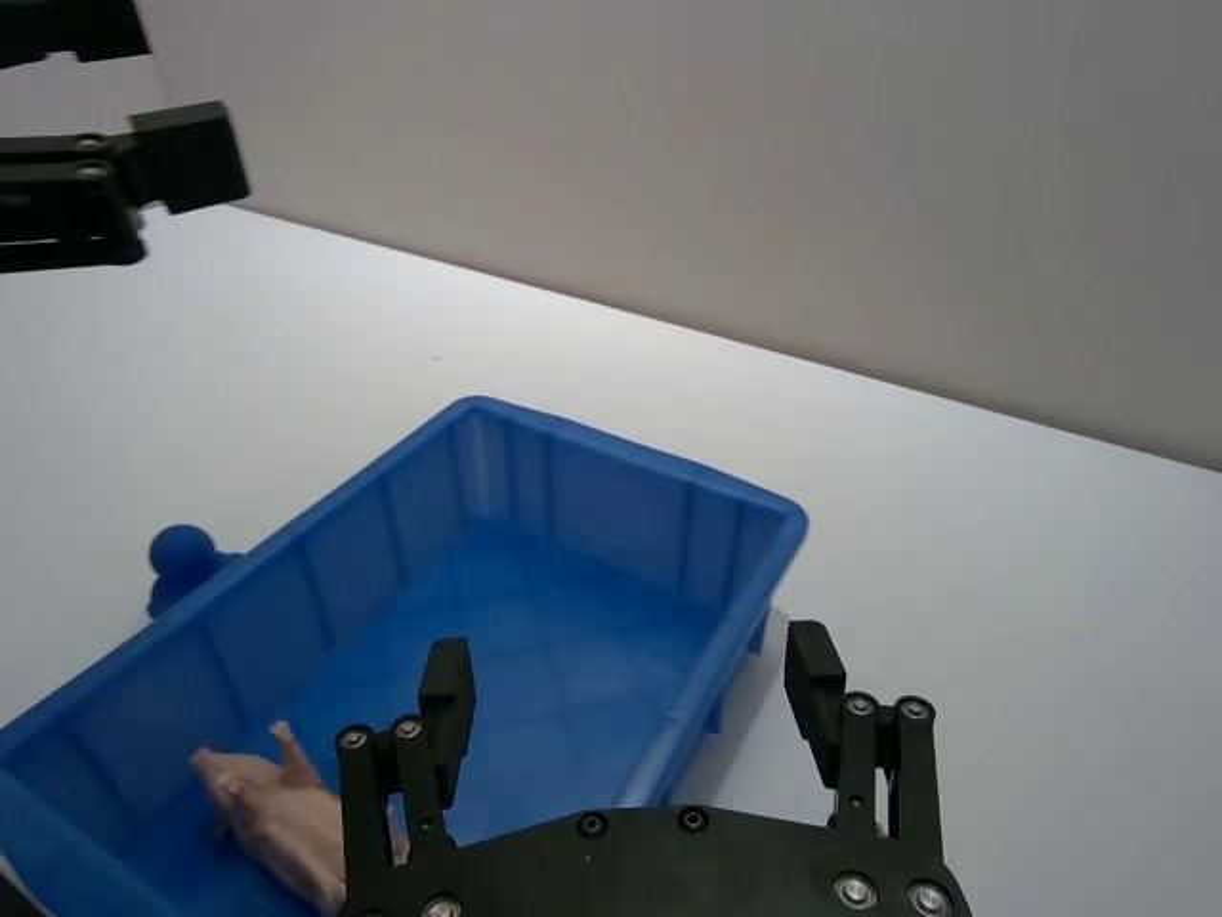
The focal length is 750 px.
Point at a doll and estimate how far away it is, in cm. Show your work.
Position in the image: (289, 812)
Opposite edges: (243, 848), (326, 791)
Span in the image = sqrt((326 - 243)**2 + (848 - 791)**2) = 101 px
Actual span ~ 3.2 cm
Depth = focal length * actual span / span in the image = 750 * 3.2 / 101 = 23.8 cm
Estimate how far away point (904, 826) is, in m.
0.13
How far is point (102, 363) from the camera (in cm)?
52.2
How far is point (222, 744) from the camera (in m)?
0.29
